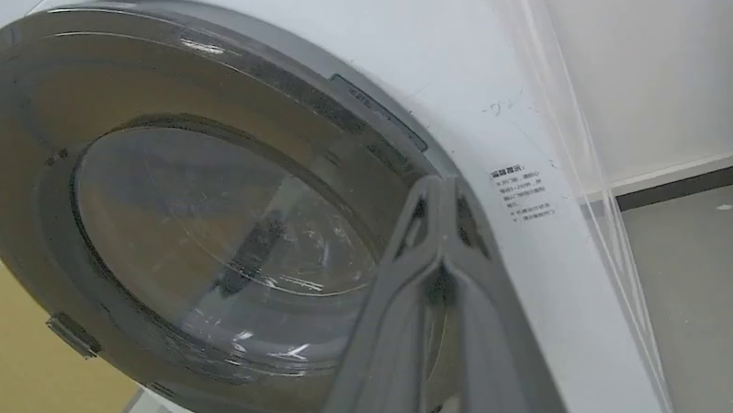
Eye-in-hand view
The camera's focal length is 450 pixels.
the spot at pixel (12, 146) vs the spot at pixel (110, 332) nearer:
spot at pixel (12, 146)
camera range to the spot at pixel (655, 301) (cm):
68
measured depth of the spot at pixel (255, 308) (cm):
54
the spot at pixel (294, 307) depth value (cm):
52
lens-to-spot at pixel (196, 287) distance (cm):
53
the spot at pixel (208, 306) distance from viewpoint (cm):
54
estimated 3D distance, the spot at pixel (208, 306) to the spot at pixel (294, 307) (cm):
10
